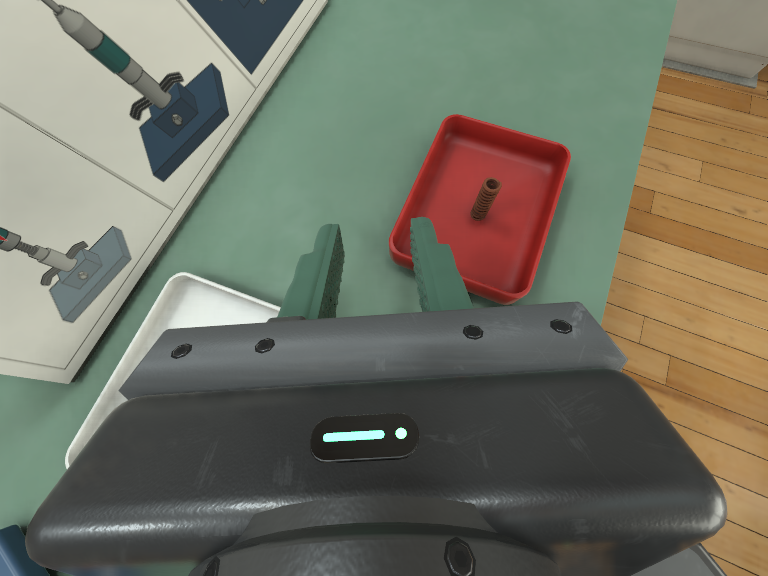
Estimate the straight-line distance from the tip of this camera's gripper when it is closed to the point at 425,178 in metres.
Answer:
0.11

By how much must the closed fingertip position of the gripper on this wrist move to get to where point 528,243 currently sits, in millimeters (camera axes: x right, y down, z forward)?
(112, -6, 63)

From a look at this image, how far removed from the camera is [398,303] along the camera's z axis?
8.74 inches

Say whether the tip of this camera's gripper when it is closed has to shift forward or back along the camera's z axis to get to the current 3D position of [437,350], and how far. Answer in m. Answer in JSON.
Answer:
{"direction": "back", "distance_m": 0.093}

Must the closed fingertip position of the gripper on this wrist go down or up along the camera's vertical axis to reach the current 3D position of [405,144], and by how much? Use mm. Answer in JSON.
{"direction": "up", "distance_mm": 98}

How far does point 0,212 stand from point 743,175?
73.30 inches

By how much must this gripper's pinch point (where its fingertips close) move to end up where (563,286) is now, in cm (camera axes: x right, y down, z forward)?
(13.5, 2.6, 5.8)

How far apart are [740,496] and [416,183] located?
1323mm

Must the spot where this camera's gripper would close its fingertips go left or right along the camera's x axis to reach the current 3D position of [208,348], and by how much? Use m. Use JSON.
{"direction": "left", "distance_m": 0.039}

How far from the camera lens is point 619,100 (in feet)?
0.87

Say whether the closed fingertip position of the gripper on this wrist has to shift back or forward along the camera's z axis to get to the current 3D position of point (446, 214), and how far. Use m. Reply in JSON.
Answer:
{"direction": "forward", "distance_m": 0.075}

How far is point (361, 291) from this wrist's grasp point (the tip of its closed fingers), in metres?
0.07

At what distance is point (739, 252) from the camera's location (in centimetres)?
103.6

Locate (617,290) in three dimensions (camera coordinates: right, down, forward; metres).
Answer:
(0.791, 0.008, 1.019)

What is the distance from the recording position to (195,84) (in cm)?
23.9

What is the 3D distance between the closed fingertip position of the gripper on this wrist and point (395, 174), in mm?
116

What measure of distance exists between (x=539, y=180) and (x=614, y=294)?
101.9cm

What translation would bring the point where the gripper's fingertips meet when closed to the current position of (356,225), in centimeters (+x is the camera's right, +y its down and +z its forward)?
(-1.8, -2.3, 8.1)

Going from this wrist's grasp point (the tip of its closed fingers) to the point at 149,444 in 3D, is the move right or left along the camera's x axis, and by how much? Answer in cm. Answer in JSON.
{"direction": "left", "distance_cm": 3.9}

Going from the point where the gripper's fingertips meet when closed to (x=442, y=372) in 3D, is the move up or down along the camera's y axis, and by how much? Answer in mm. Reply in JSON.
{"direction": "down", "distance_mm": 45}
